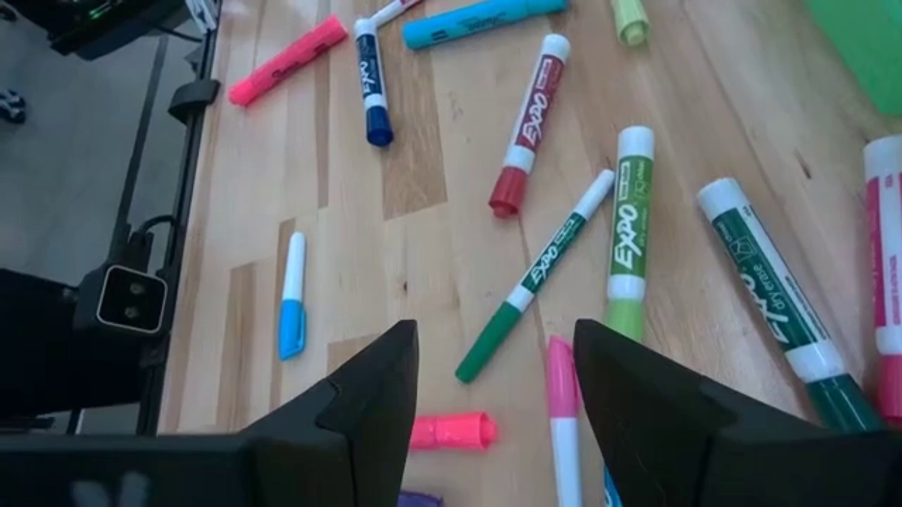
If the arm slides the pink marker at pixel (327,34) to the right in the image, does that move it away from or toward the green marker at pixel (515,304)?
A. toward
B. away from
A.

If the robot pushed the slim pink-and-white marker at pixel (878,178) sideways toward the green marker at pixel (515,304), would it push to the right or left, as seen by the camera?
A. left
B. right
A.

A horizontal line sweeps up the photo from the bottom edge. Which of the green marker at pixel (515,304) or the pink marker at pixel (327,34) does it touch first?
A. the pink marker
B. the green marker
B.

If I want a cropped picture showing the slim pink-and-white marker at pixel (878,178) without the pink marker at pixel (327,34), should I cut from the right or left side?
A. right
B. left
B.

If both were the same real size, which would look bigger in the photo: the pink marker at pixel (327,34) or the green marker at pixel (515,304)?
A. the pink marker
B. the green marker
B.

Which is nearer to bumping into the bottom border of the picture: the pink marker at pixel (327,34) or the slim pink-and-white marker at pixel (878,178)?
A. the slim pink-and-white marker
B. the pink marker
A.

